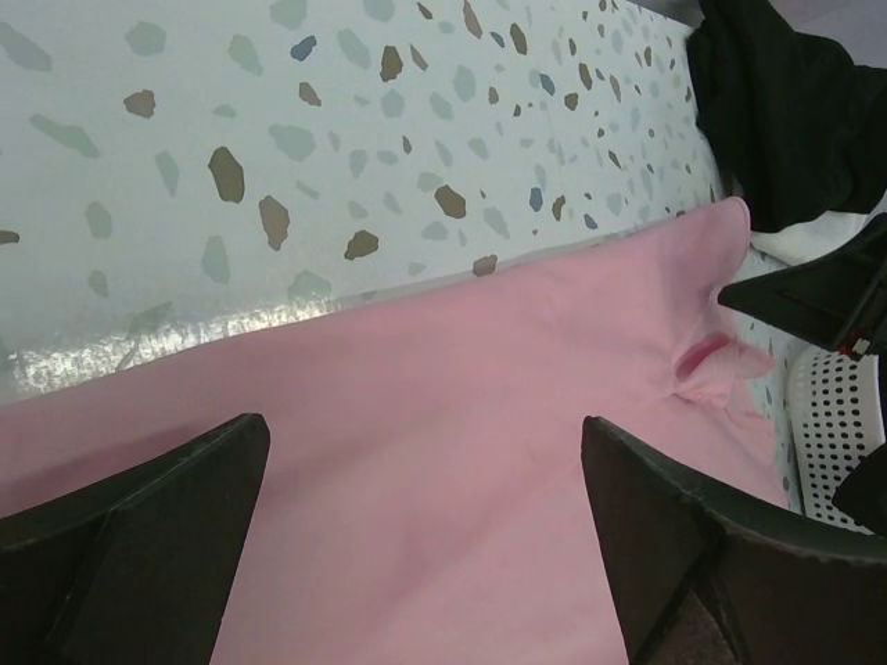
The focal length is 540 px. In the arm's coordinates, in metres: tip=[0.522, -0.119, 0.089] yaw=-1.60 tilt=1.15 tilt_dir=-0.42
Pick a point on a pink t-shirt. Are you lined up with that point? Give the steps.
Pink t-shirt: pixel (423, 529)
Spot straight below the gripper: (295, 425)
Offset right in the image: about 0.064 m
Offset up in the image: about -0.046 m
Image right, in the arm's axes = (cos(yaw), sin(yaw)) = (cos(-1.60), sin(-1.60)) = (-0.029, -1.000)
Image up, in the arm's axes = (-sin(yaw), cos(yaw)) = (1.000, -0.029)
Move = offset right * image right + offset up * image up = 0.064 * (-0.029, -1.000) + (-0.046) * (1.000, -0.029) = (-0.048, -0.063) m
Goal = tip + move = (0.522, -0.119) + (-0.048, -0.063) = (0.474, -0.182) m
Length of the move = sqrt((-0.048)^2 + (-0.063)^2) = 0.079 m
Lined up (within 0.02 m)? 0.079 >= 0.02, so no
